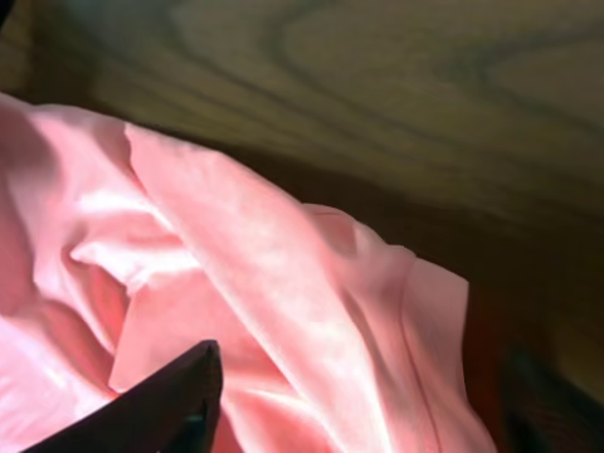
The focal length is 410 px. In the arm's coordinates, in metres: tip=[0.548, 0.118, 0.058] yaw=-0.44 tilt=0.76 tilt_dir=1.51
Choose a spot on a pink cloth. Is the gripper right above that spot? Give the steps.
Pink cloth: pixel (141, 252)
Where the gripper would land: (404, 363)
Offset right in the image ≈ -0.133 m
Offset up in the image ≈ 0.047 m
Image right, in the arm's axes = (cos(yaw), sin(yaw)) = (cos(-0.44), sin(-0.44)) = (0.905, -0.426)
Image up, in the arm's axes = (-sin(yaw), cos(yaw)) = (0.426, 0.905)
Move = offset right × image right + offset up × image up = -0.133 × (0.905, -0.426) + 0.047 × (0.426, 0.905) = (-0.100, 0.099) m
Target = tip + move = (0.548, 0.118) + (-0.100, 0.099) = (0.448, 0.217) m
Length of the move = √((-0.100)² + 0.099²) = 0.141 m
Lined up (within 0.02 m)? 0.141 ≥ 0.02, so no
